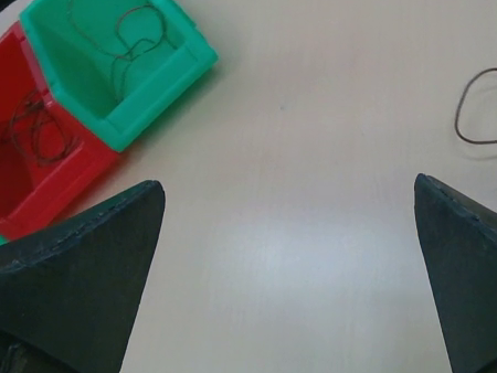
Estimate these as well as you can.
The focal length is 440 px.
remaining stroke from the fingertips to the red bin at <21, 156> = 0.19 m
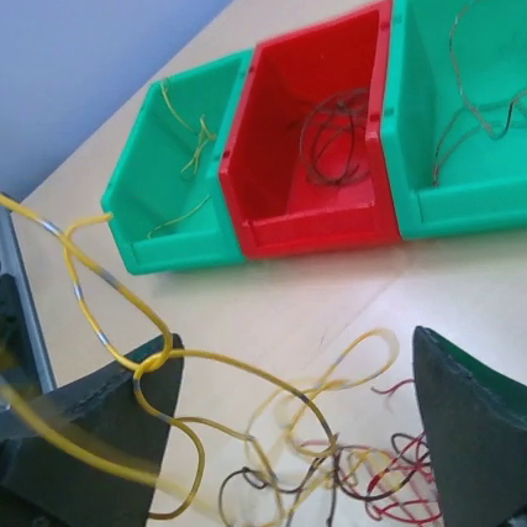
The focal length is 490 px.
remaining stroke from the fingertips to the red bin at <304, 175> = 0.25 m
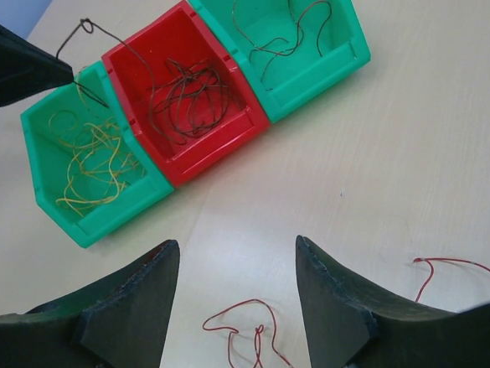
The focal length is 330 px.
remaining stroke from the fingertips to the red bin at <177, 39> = 0.32 m
